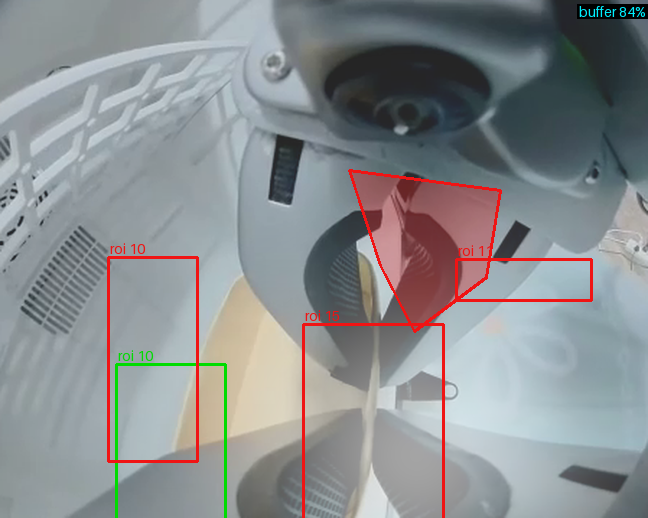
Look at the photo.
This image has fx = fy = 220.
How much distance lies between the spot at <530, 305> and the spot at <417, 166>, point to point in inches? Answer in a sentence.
The distance of the spot at <530, 305> from the spot at <417, 166> is about 7.5 in.
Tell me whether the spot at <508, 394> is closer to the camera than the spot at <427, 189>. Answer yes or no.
no
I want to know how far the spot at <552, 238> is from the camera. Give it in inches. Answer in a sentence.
The spot at <552, 238> has a depth from the camera of 2.1 in.
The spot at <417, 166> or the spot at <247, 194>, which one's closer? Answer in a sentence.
Looking at the spot at <247, 194> and the spot at <417, 166>, what sits nearer the lens is the spot at <417, 166>.
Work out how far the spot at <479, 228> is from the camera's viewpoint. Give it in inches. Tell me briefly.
The camera depth at the spot at <479, 228> is 2.6 in.
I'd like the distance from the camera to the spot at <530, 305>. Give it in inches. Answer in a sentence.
Along the camera's viewing axis, the spot at <530, 305> is 5.5 in out.
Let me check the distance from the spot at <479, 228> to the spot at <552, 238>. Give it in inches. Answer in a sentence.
The vector from the spot at <479, 228> to the spot at <552, 238> has a length of 1.2 in.
